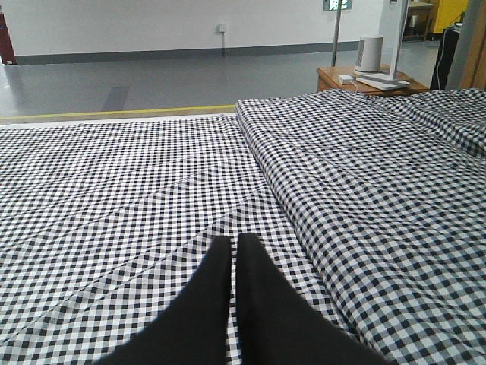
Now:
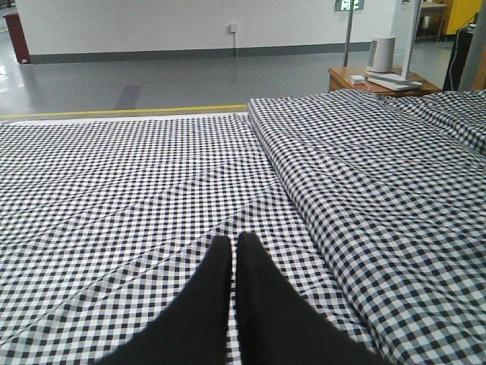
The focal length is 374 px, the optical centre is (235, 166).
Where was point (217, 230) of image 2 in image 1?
[204, 235]
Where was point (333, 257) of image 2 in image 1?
[321, 262]
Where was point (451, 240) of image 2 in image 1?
[439, 243]
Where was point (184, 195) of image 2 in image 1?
[171, 200]
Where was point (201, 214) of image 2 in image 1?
[188, 219]
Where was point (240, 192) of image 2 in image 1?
[228, 196]
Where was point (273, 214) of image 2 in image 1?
[261, 217]
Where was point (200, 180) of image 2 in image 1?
[187, 184]
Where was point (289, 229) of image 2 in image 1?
[277, 232]
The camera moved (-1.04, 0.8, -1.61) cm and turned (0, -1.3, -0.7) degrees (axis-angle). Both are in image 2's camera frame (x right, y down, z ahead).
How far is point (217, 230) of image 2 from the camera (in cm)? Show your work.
Same point in image 1: (204, 235)
Lens distortion: small
Without the rotation = (204, 235) rotated by (0, 1.3, 0.7) degrees = (212, 235)
Parallax in x = 212 - 217 = -5 px, too small to triangulate
Depth ≈ 83.4 cm
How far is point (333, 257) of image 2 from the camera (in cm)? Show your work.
Same point in image 1: (321, 262)
Lens distortion: small
Without the rotation = (321, 262) rotated by (0, 1.3, 0.7) degrees = (329, 264)
Parallax in y = 264 - 257 = 7 px, too small to triangulate
Depth ≈ 69.4 cm
